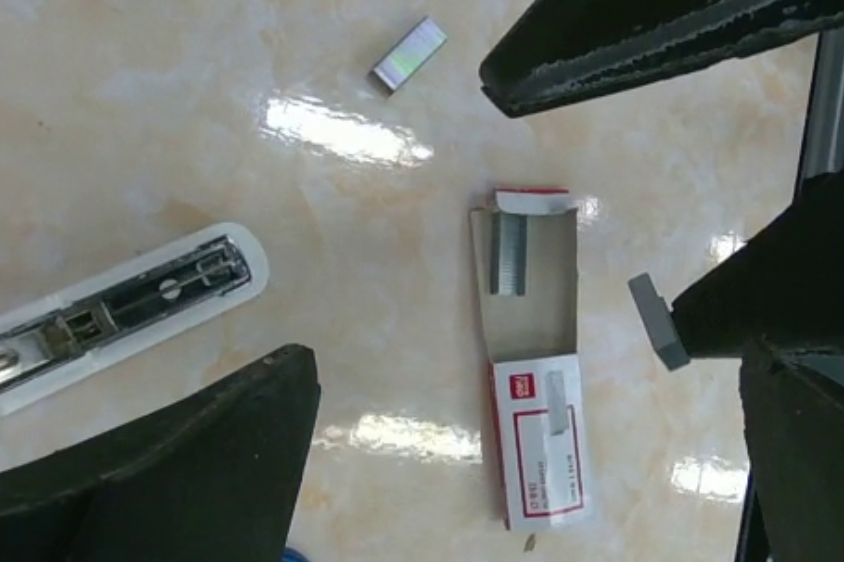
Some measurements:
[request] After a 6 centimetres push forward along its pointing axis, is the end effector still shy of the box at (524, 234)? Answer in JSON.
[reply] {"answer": true}
